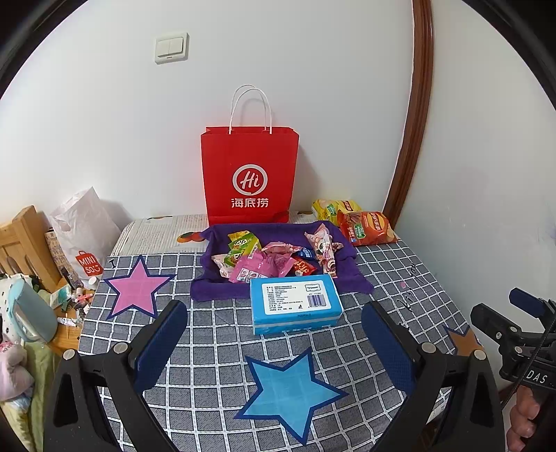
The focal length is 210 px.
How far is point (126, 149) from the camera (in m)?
0.463
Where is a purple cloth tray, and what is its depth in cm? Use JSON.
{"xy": [207, 288], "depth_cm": 38.8}
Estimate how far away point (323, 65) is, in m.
0.437
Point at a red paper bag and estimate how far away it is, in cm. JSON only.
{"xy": [247, 163], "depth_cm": 47.1}
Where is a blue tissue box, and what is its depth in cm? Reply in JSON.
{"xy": [294, 303], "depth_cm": 34.6}
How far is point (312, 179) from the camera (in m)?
0.669
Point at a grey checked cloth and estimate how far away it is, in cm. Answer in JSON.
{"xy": [205, 382], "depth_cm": 26.7}
